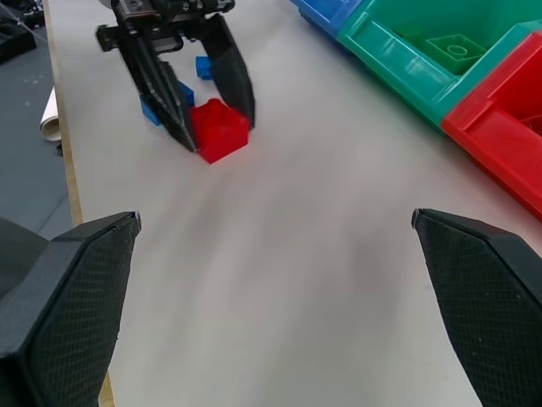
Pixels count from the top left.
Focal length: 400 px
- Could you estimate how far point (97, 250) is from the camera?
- Somewhere near 76 millimetres.
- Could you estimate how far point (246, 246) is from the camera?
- Somewhere near 199 millimetres.
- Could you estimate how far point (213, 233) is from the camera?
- Somewhere near 203 millimetres.
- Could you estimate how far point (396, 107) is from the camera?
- Somewhere near 286 millimetres.
